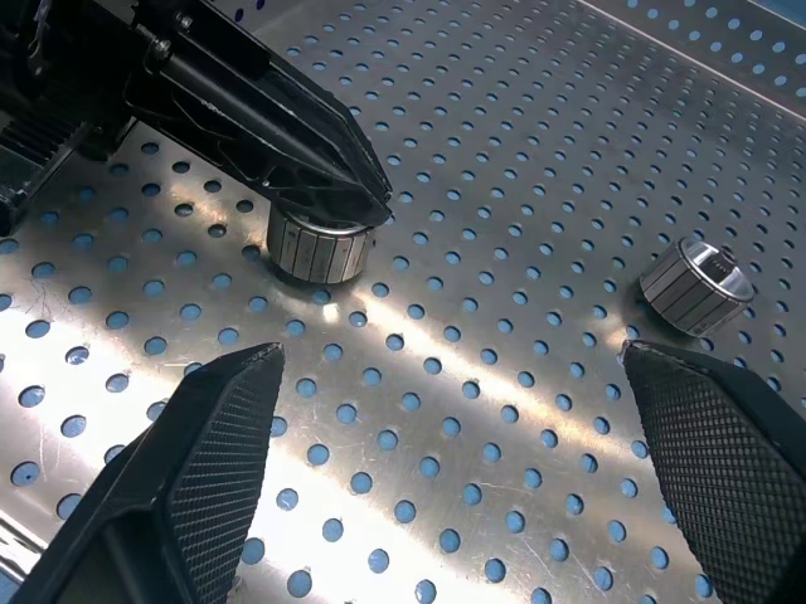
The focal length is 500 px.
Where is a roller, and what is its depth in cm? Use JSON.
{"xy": [319, 239], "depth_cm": 15.9}
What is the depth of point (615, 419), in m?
0.186
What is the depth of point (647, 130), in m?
0.302
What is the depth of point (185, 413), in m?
0.068
